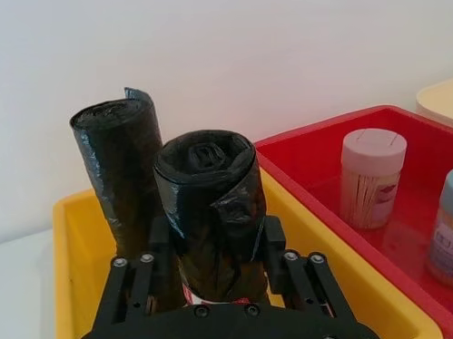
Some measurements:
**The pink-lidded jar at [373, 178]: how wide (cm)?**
Around 5.0 cm across.

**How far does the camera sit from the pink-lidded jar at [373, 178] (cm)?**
32.0 cm.

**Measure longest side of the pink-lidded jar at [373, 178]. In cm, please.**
It's 9.8 cm long.

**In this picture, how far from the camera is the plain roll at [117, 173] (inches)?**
Maybe 8.4 in.

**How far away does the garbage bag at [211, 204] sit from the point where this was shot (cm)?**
Approximately 15.6 cm.

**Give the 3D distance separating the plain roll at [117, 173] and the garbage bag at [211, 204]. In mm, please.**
Roughly 83 mm in a straight line.

